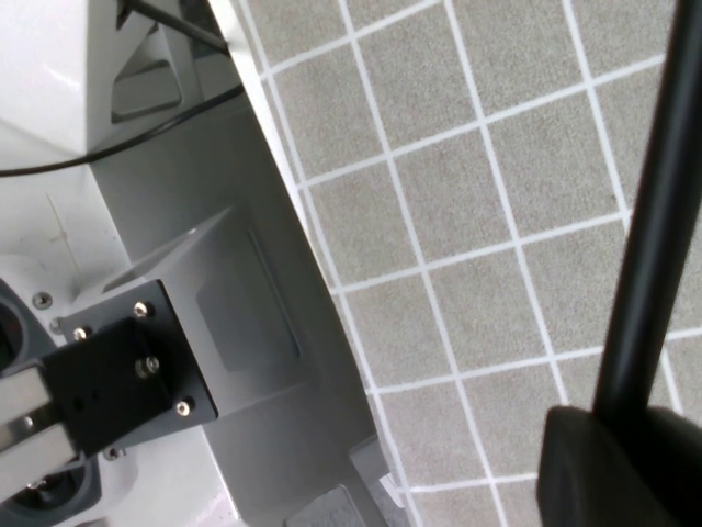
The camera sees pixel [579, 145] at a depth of 28.6 cm.
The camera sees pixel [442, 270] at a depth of 32.4 cm.
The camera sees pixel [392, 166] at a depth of 31.9 cm.
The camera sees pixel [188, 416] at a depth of 39.0 cm.
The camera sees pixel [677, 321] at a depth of 29.5 cm.
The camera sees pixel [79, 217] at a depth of 55.5 cm.
